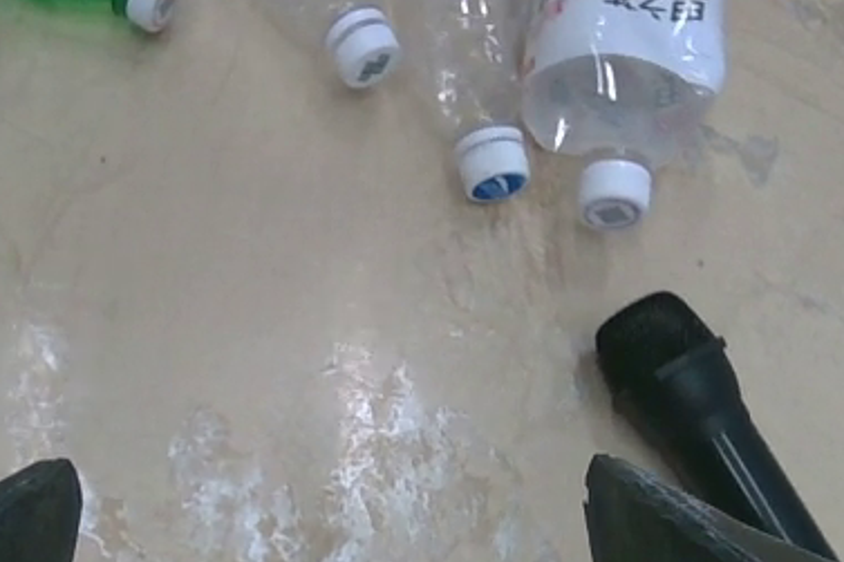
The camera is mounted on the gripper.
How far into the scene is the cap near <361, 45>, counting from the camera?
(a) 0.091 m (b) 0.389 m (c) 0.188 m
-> (b)
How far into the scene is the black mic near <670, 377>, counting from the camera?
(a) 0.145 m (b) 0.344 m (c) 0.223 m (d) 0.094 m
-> (b)
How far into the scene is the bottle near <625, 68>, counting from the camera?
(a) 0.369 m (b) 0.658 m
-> (a)
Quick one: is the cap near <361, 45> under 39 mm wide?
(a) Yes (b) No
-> (a)
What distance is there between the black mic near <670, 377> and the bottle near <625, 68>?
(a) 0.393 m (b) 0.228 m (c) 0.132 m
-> (c)
